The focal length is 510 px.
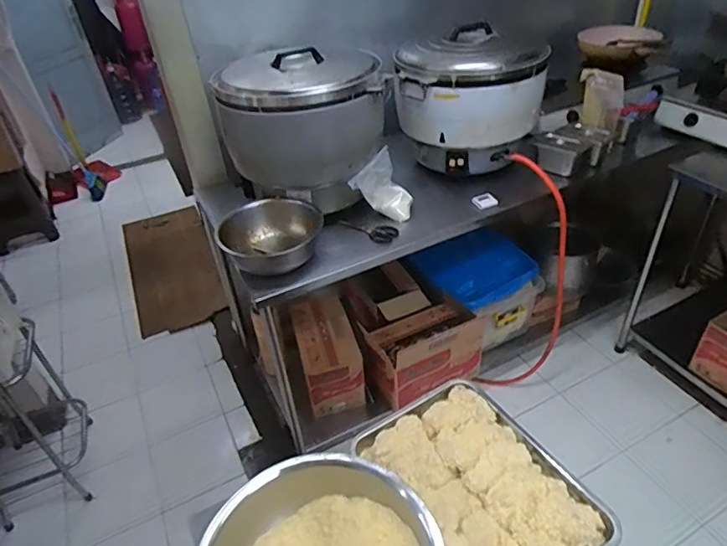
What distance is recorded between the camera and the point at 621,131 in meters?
1.639

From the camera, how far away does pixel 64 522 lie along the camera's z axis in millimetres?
1698

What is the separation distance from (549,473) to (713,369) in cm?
115.5

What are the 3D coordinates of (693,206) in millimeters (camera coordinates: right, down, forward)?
(1321, -267, 2046)

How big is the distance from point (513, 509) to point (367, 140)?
93.2cm

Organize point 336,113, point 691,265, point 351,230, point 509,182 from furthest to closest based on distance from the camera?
point 691,265 > point 509,182 > point 351,230 > point 336,113

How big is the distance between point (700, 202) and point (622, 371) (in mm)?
761

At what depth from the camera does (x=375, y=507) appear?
0.814 meters

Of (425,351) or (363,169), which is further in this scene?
(425,351)

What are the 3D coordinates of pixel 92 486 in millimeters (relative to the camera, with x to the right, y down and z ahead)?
(-954, 751, 1797)

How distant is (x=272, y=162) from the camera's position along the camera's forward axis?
4.494 feet

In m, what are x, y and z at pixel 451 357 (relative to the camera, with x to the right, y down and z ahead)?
(0.288, 0.277, 1.680)

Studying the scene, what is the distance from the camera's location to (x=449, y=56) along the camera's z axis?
4.656ft

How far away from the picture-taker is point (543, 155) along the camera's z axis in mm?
1577

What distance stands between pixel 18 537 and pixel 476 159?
190.6cm

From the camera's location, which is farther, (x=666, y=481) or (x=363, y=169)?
(x=666, y=481)

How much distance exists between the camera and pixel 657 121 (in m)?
1.723

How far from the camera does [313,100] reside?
1263mm

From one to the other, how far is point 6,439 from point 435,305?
5.390 ft

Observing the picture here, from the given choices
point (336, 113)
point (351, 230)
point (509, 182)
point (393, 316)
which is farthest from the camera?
point (393, 316)

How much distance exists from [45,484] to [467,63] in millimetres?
1909

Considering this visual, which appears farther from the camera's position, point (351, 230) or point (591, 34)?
point (591, 34)

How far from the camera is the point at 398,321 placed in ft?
5.861
